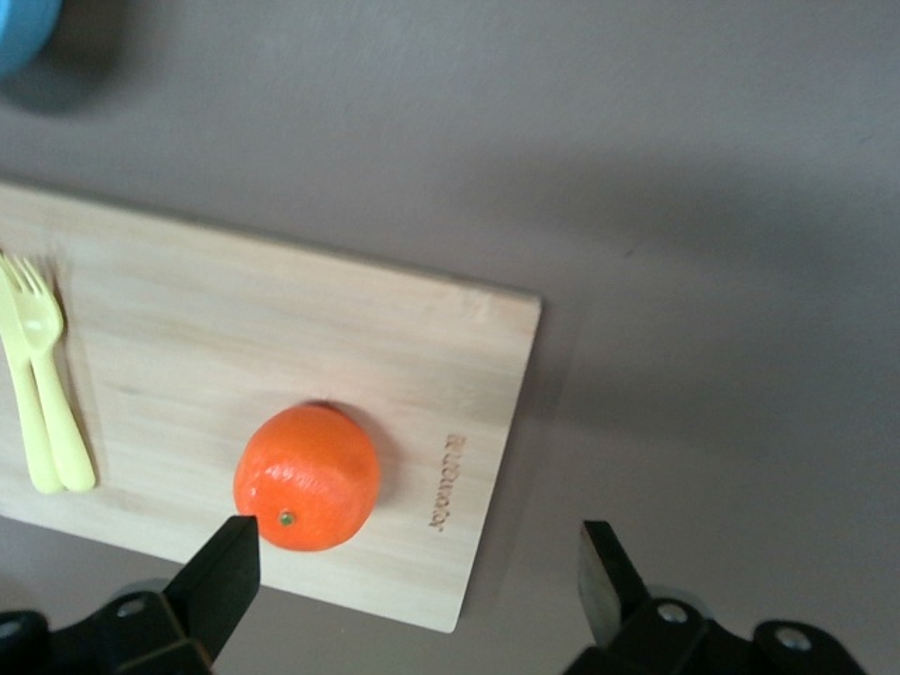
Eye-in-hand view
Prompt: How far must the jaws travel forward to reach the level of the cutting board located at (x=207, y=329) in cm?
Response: 13.8

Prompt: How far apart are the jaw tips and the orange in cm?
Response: 11.8

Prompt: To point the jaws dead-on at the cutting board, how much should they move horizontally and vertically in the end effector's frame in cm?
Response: 12.5 to the left, then 5.8 up

